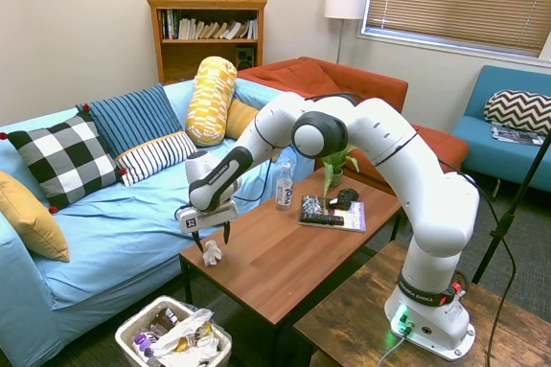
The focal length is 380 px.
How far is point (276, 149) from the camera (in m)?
0.953
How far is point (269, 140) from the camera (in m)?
0.929
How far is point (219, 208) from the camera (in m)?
1.245
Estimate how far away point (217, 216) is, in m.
1.255
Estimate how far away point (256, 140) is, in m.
0.944
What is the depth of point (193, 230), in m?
1.244
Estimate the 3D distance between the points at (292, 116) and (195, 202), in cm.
36.7
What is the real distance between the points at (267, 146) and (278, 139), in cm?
3.5
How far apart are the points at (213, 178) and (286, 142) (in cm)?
22.0
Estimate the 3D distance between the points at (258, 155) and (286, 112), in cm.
13.5
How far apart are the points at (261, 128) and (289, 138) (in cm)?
7.4
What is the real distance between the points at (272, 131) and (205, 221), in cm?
45.3
